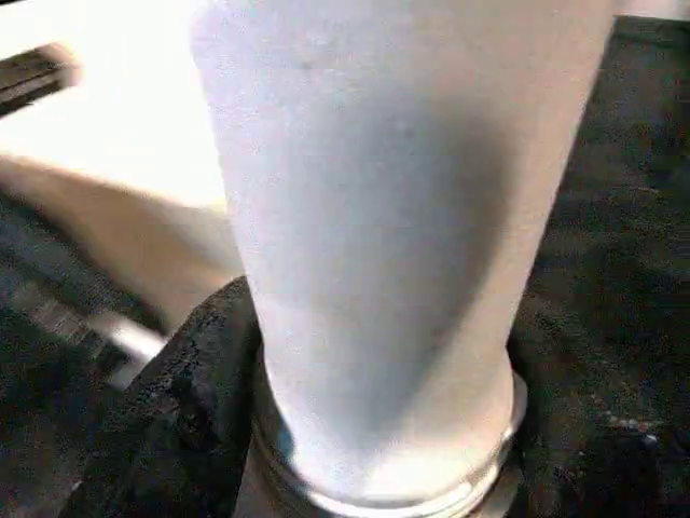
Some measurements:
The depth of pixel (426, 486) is 3 in.
